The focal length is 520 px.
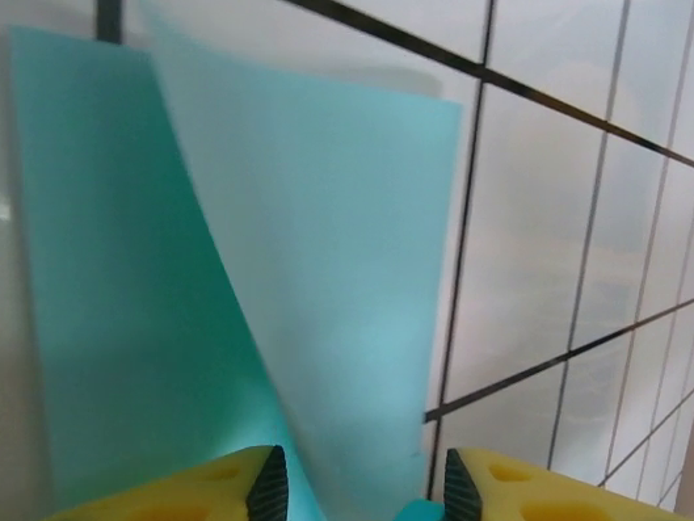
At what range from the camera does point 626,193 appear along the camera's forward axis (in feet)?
0.813

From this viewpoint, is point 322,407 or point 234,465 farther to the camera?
point 322,407

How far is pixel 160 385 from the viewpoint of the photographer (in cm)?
9.0

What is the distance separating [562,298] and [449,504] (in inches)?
5.77

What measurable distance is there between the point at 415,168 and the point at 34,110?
83 millimetres

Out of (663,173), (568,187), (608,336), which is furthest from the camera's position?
(663,173)

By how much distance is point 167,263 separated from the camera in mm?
87

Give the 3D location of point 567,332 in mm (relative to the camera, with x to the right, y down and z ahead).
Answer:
(96, 32, 223)

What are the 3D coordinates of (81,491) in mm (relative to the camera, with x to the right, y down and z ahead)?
(-43, 38, 83)

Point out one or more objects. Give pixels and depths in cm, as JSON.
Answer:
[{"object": "paper", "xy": [322, 252], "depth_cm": 11.2}]

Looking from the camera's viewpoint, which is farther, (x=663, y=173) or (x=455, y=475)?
(x=663, y=173)

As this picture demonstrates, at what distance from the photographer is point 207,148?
0.089 metres

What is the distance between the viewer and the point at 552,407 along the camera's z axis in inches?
8.96

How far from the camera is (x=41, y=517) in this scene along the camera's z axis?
80mm

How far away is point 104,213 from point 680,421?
0.548 m

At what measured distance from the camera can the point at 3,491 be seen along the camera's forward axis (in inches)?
2.96

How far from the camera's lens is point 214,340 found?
9.6cm

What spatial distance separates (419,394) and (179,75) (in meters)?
0.104
